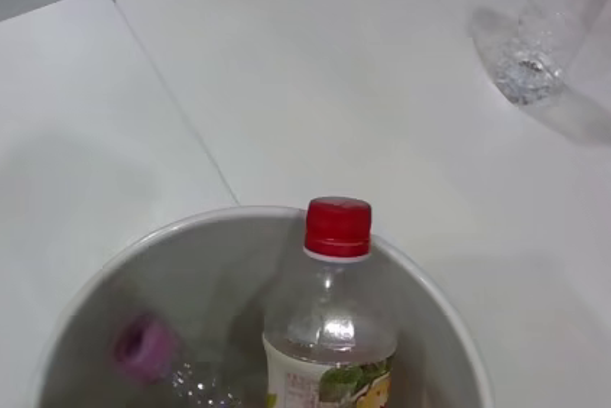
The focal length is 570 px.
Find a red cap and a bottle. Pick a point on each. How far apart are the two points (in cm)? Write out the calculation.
Red cap: at (343, 229), depth: about 25.6 cm
Bottle: at (328, 347), depth: about 26.8 cm
Difference in the image plane: about 5.5 cm
Depth difference = 26.8 - 25.6 = 1.2 cm
Distance = sqrt(difference in the image plane^2 + depth difference^2) = sqrt(5.5^2 + 1.2^2) = 5.6 cm
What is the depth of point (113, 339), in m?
0.302
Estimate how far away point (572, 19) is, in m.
0.526
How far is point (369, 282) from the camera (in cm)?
28.4
